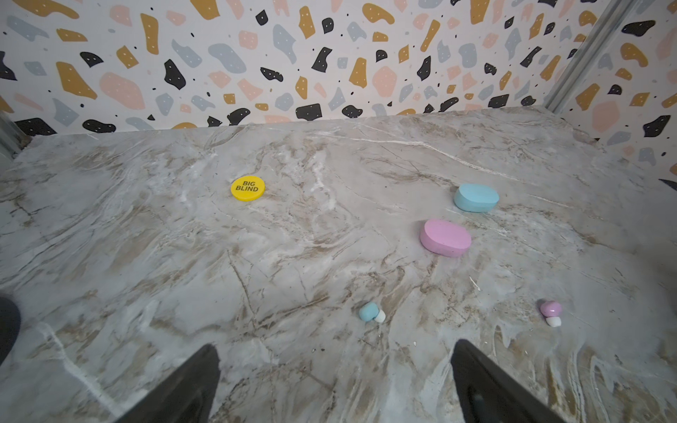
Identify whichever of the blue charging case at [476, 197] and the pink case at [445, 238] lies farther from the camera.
the blue charging case
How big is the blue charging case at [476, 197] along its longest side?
about 6.3 centimetres
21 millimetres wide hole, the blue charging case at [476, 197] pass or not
no
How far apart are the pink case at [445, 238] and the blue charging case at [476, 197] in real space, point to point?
about 10.4 centimetres
